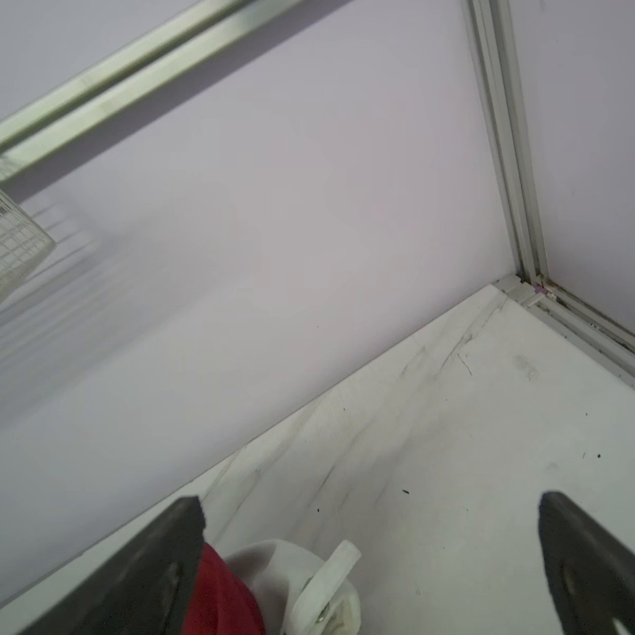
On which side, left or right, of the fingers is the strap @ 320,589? left
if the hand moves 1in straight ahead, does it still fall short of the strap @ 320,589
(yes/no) yes
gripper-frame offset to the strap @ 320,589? 1.1in left, 5.5in down, 2.1in forward
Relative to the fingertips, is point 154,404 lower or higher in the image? higher
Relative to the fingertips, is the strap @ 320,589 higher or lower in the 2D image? lower
